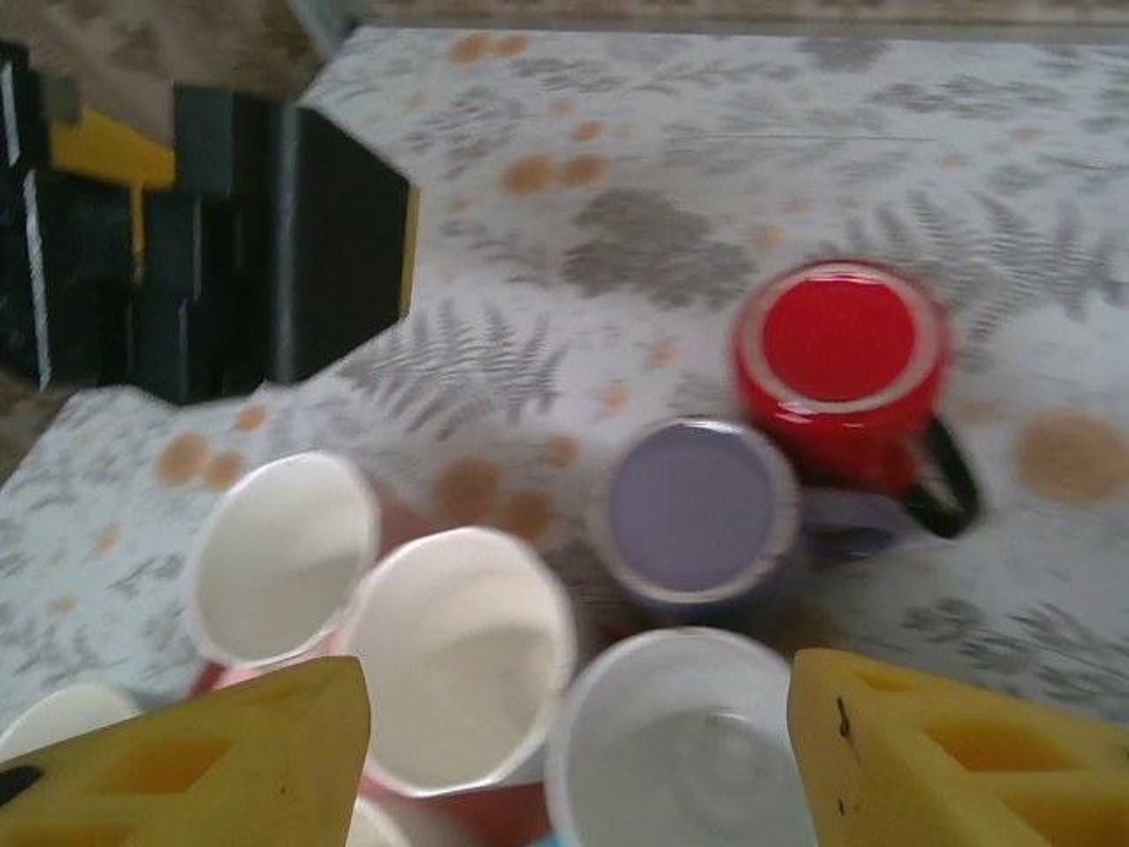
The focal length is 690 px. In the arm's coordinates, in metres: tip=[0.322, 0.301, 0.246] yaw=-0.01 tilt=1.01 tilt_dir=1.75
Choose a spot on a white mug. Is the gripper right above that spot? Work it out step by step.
White mug: pixel (688, 750)
Where the gripper would land: (736, 779)
Gap right in the image ~ -0.017 m
Gap up in the image ~ 0.012 m
Image right, in the arm's axes = (cos(yaw), sin(yaw)) = (cos(-0.01), sin(-0.01)) = (1.000, -0.010)
Image up, in the arm's axes = (-sin(yaw), cos(yaw)) = (0.010, 1.000)
Move = gap right * image right + gap up * image up = -0.017 * (1.000, -0.010) + 0.012 * (0.010, 1.000) = (-0.017, 0.012) m
Goal = tip + move = (0.322, 0.301) + (-0.017, 0.012) = (0.305, 0.313) m
Distance to move = sqrt((-0.017)**2 + 0.012**2) = 0.021 m
Lined up (within 0.02 m)? 0.021 >= 0.02, so no
